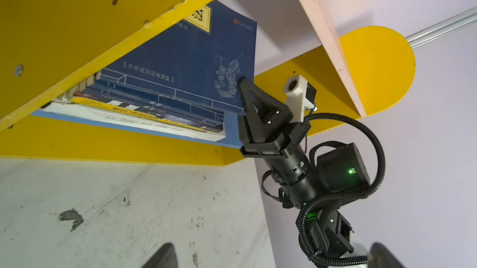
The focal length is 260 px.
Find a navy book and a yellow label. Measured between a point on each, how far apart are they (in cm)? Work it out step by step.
Navy book: at (191, 65), depth ≈ 30.1 cm
Yellow label: at (80, 100), depth ≈ 24.0 cm
Offset in the image plane ≈ 9.2 cm
Depth offset = 30.1 - 24.0 = 6.1 cm
Straight-line distance = √(offset in the image plane² + depth offset²) = √(9.2² + 6.1²) = 11.0 cm
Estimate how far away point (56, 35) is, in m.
0.229
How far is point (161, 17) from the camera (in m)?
0.178
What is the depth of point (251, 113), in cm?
34.1
